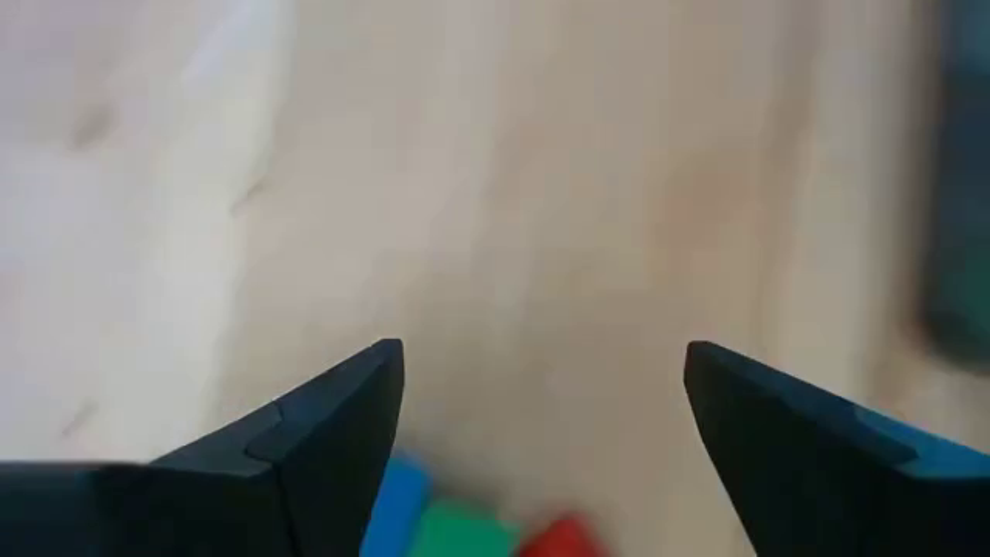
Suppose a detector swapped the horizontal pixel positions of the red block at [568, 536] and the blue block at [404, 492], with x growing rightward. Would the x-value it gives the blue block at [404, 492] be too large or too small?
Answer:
too large
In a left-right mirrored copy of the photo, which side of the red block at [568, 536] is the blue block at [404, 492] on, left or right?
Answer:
right
